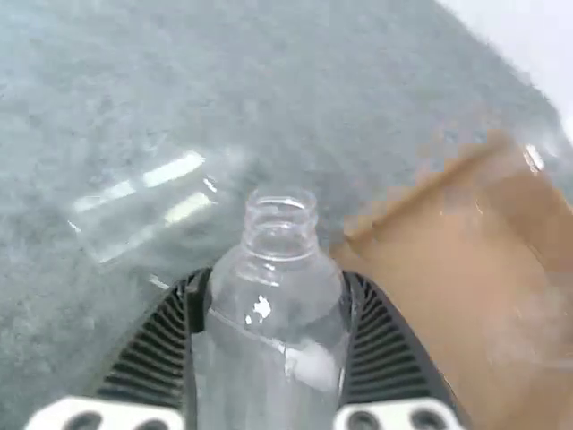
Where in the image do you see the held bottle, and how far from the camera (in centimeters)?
(261, 307), 11.3 centimeters

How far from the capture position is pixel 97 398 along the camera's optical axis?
0.245 feet

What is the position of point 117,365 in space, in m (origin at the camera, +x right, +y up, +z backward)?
(-0.037, -0.031, -0.084)

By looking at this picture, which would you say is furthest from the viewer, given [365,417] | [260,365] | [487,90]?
[487,90]

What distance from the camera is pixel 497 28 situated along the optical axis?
1.535 ft

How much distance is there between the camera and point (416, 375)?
8.3 centimetres

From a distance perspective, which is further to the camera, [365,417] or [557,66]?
[557,66]

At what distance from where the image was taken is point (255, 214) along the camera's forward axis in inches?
4.70

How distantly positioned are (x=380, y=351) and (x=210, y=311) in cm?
5.1

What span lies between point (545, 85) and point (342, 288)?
1.577ft

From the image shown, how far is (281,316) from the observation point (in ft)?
0.372

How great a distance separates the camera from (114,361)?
0.085m

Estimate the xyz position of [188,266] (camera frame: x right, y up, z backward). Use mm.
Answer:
(-66, -32, -253)

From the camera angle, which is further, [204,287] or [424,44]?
[424,44]

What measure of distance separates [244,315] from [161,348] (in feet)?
0.090

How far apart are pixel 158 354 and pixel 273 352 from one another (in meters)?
0.036

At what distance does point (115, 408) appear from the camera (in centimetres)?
7.3

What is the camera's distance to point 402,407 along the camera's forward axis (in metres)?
0.076
